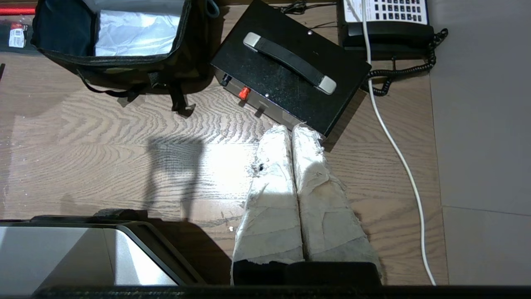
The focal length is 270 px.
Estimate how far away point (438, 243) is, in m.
0.609
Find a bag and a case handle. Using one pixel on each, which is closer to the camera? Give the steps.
Bag: at (65, 21), depth ≈ 58.4 cm
Case handle: at (255, 42), depth ≈ 51.2 cm
Comparison: 51.2 < 58.4
Closer to the camera: case handle
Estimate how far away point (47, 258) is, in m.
0.369
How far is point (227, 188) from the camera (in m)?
0.629
